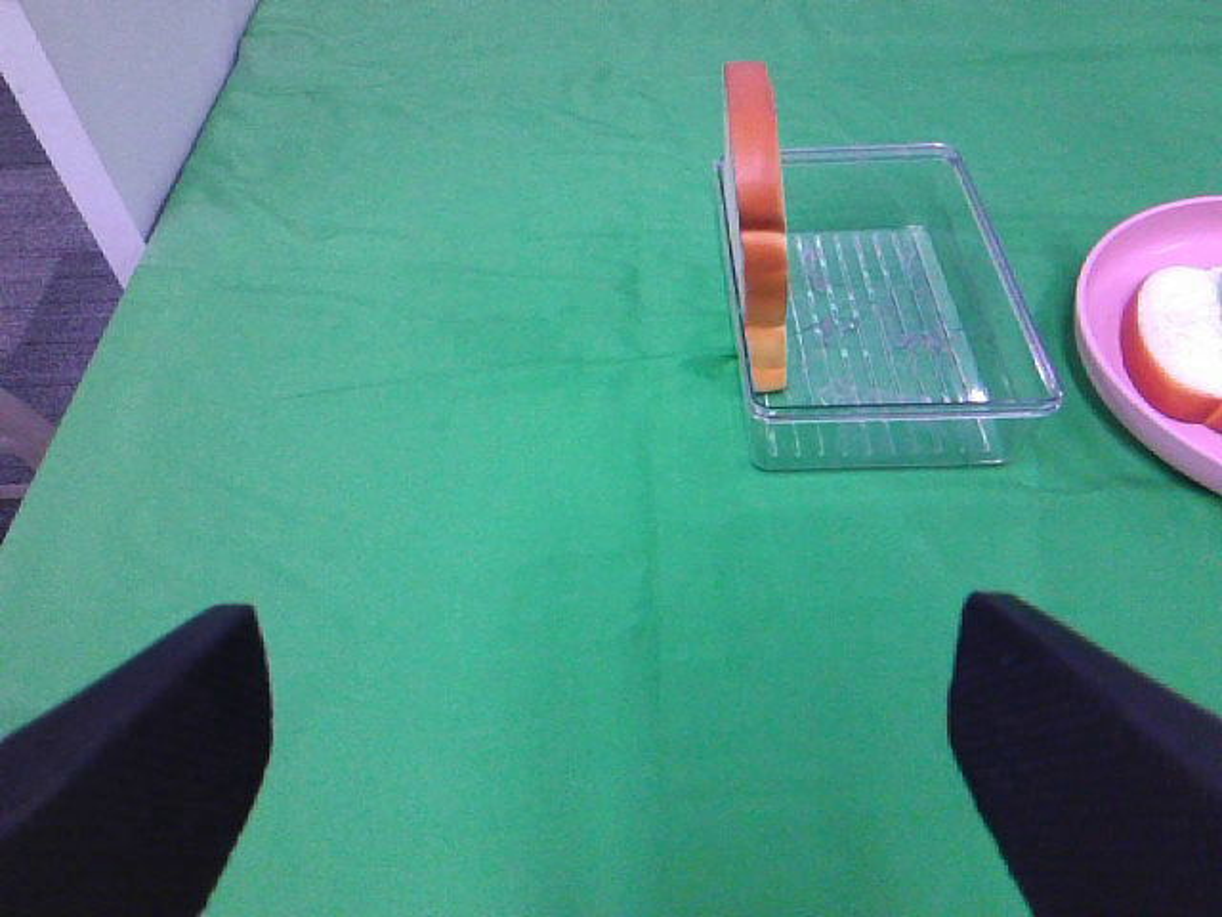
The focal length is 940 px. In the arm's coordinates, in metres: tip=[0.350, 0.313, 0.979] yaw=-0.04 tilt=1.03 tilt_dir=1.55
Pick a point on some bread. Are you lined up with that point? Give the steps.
Bread: at (753, 138)
Spot straight below the gripper: below the image
Offset right in the image ≈ 0.061 m
Offset up in the image ≈ 0.289 m
Image right, in the arm's axes = (cos(yaw), sin(yaw)) = (cos(-0.04), sin(-0.04)) = (0.999, -0.040)
Image up, in the arm's axes = (-sin(yaw), cos(yaw)) = (0.040, 0.999)
Move = offset right · image right + offset up · image up = 0.061 · (0.999, -0.040) + 0.289 · (0.040, 0.999) = (0.072, 0.286) m
Goal = tip + move = (0.350, 0.313) + (0.072, 0.286) = (0.422, 0.599) m
Length of the move = √(0.072² + 0.286²) = 0.295 m
Lined up (within 0.02 m)? 0.295 ≥ 0.02, so no
